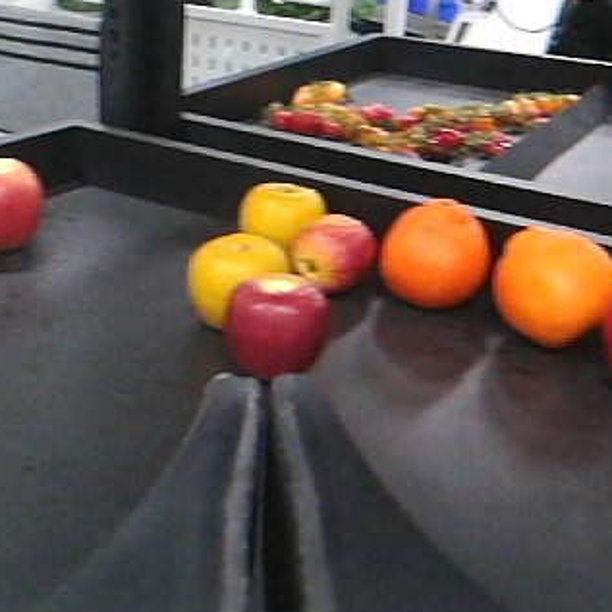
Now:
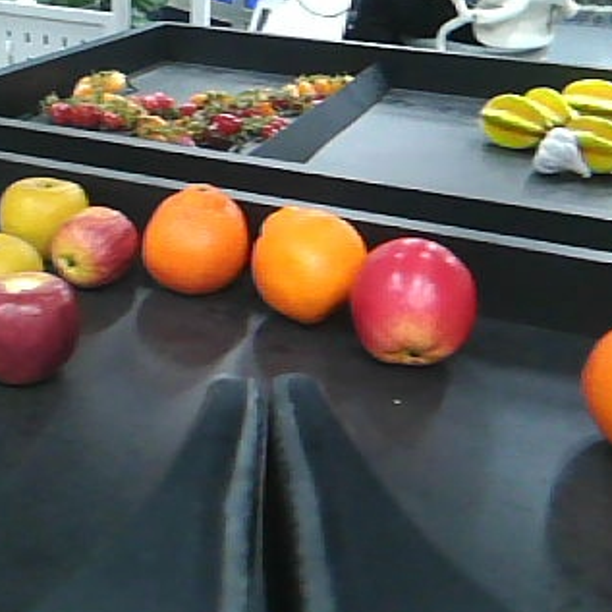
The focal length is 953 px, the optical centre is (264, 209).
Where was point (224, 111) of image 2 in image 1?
[445, 125]
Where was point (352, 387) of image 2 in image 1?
[604, 417]
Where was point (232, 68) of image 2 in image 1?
[446, 82]
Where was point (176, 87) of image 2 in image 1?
[392, 100]
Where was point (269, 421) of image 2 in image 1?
on the gripper
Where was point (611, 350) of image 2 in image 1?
out of view
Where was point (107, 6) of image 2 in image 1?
[326, 18]
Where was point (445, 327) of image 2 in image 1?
out of view
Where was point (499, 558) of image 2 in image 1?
out of view
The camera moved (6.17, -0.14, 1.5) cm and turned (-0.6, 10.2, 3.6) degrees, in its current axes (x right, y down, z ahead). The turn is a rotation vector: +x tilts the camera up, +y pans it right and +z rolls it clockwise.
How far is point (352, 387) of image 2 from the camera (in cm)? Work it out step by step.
Same point in image 1: (604, 417)
Lens distortion: small
With the camera's turn undone = (604, 417) rotated by (0.6, -10.2, -3.6) degrees = (433, 382)
Shift in x = 433 - 352 = 81 px
Pixels from centre = 433 - 264 = 169 px
Depth = (focal length · move right - pixels from centre · move ahead) / shift = (953 · 6.17 - 169 · 1.5) / 81 = (5880.01 - 253.5) / 81 = 5626.51 / 81 = 69.5 cm
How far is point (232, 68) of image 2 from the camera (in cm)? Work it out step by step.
Same point in image 1: (446, 82)
Lens distortion: small
With the camera's turn undone = (446, 82) rotated by (0.6, -10.2, -3.6) degrees = (266, 68)
Shift in x = 266 - 232 = 34 px
Pixels from centre = 266 - 264 = 2 px
Depth = (focal length · move right - pixels from centre · move ahead) / shift = (953 · 6.17 - 2 · 1.5) / 34 = (5880.01 - 3) / 34 = 5877.01 / 34 = 172.9 cm
